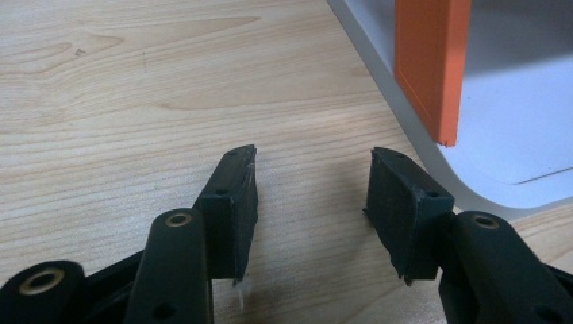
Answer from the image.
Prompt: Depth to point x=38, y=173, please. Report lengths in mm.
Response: About 112 mm.

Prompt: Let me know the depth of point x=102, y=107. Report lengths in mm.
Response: About 128 mm.

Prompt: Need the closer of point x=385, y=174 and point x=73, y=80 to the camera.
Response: Point x=385, y=174.

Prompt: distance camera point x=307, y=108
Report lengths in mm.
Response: About 131 mm.

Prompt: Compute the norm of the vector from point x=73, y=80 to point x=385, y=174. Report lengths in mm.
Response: About 144 mm.

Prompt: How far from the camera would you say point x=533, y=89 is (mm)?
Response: About 131 mm.

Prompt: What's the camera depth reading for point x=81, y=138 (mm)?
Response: About 120 mm.

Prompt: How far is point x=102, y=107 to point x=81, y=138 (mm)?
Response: About 17 mm.

